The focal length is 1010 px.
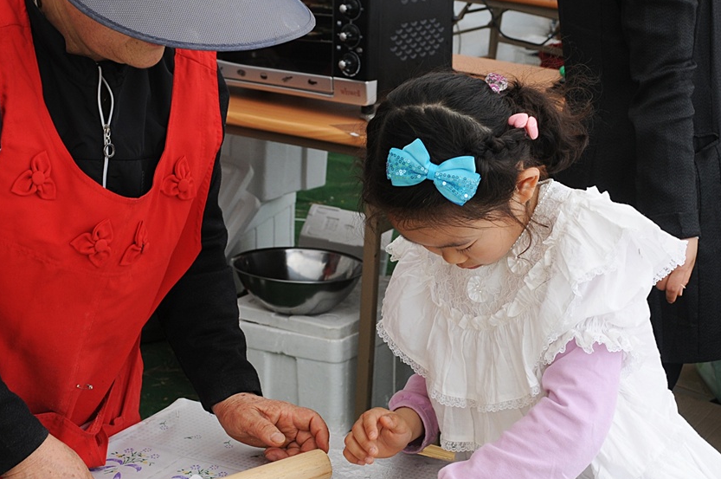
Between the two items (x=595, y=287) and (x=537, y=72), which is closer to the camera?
(x=595, y=287)

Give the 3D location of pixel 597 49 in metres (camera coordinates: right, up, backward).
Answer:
(0.49, 0.39, -2.09)

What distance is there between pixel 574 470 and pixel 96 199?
66cm

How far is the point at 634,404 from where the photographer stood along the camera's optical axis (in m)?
1.27

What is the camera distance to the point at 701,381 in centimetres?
277

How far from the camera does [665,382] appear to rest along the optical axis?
4.43ft

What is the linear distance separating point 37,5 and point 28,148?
171mm

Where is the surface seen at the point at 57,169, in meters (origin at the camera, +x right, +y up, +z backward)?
(-0.36, 0.08, -1.21)

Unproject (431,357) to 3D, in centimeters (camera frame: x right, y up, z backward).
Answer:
(10, -16, -138)

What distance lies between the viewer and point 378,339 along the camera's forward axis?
2.80 meters

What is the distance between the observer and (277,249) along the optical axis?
318cm

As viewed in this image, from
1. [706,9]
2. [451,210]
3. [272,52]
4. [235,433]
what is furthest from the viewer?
[272,52]

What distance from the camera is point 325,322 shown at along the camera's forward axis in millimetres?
2797

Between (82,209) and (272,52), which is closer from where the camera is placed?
(82,209)

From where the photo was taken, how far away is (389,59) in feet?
8.89

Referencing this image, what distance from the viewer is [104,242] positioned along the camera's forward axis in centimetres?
125

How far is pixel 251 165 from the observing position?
11.5 feet

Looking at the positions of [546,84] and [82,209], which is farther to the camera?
[546,84]

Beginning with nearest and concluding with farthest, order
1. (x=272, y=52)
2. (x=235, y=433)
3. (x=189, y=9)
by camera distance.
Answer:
1. (x=189, y=9)
2. (x=235, y=433)
3. (x=272, y=52)

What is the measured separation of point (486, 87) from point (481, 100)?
0.13 ft

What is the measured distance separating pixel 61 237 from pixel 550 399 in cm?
61

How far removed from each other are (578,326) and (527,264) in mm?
134

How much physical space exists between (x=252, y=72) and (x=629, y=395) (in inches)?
74.9
